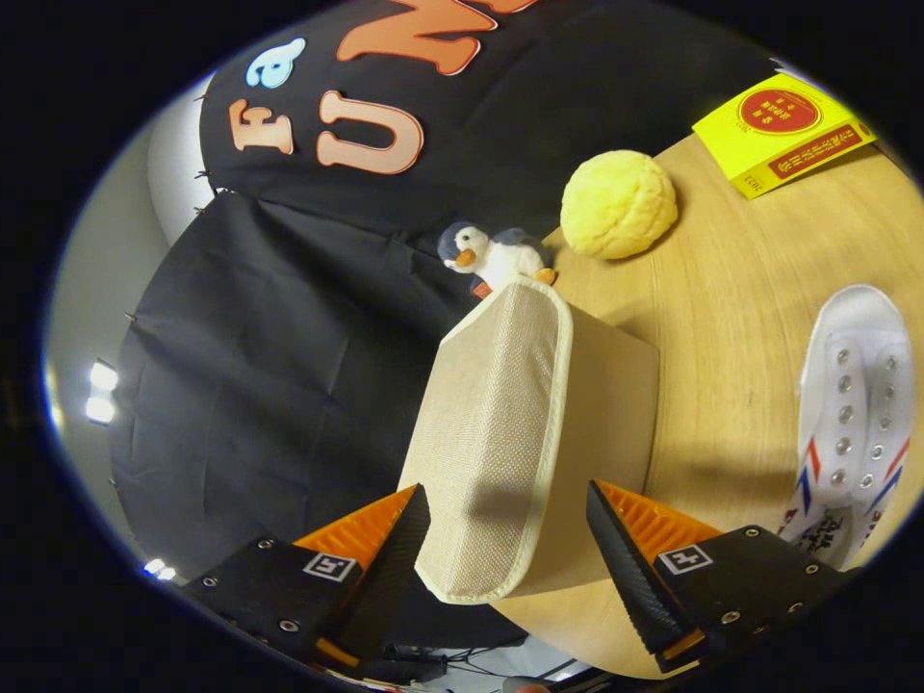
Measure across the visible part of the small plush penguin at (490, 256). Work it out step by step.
Physical size ≈ 19.3 cm
Edge pixels: (438, 251), (545, 263)
Apparent size = √((545 − 438)² + (263 − 251)²) = 108 px
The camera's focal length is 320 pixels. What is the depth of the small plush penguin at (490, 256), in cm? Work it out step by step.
Distance from the camera = focal length × physical size / apparent size = 320 × 19.3 / 108 = 57.2 cm
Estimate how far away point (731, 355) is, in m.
0.216
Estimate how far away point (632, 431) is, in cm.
23.6
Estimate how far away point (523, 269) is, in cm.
54.5
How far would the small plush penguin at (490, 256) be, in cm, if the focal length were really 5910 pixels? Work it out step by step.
Distance from the camera = focal length × physical size / apparent size = 5910 × 19.3 / 108 = 1056.1 cm
